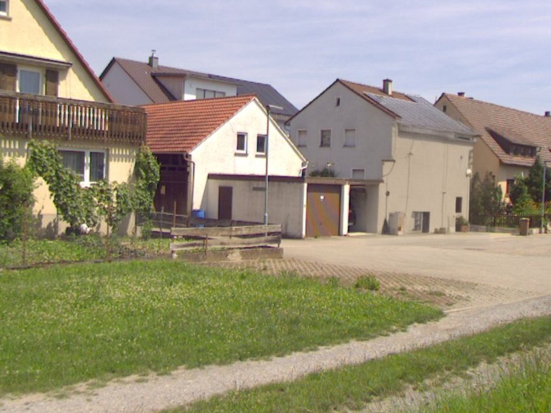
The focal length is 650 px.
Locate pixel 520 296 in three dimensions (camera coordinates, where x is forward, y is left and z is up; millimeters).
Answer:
(12782, -4618, -1645)

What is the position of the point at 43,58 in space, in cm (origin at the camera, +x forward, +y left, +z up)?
(2231, 825, 505)

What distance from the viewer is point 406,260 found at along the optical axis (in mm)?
18790

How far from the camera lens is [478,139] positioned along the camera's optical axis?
55.9m

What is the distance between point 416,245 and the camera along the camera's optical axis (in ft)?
83.7

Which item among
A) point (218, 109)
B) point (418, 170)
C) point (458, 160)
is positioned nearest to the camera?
point (218, 109)

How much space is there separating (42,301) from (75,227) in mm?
13099

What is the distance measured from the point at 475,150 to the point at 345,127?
53.8 ft

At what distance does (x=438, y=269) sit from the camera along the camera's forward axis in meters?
16.8

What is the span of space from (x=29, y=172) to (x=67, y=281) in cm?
936

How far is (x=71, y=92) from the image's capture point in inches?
922

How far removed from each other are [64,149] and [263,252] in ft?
27.4

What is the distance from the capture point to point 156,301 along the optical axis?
9.56 metres

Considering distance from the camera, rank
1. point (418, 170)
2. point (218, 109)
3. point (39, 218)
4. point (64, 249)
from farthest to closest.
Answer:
point (418, 170), point (218, 109), point (39, 218), point (64, 249)

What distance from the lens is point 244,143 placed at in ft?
108

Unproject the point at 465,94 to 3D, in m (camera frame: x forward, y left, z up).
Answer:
(60.29, -17.12, 9.86)

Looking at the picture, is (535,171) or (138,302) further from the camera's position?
(535,171)

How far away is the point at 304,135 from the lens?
1878 inches

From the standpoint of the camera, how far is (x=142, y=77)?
45.3 meters

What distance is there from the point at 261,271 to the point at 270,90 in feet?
140

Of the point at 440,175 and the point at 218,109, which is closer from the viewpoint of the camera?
the point at 218,109

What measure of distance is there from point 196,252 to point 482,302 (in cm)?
715

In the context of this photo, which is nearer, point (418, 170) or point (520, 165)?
point (418, 170)
